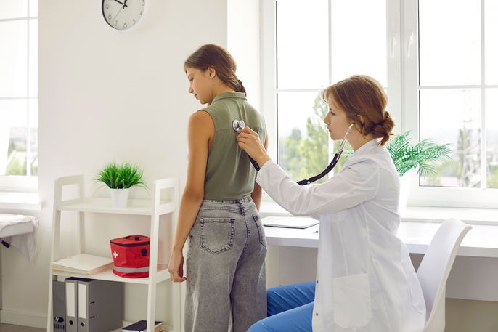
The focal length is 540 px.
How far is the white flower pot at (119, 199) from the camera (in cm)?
260.9
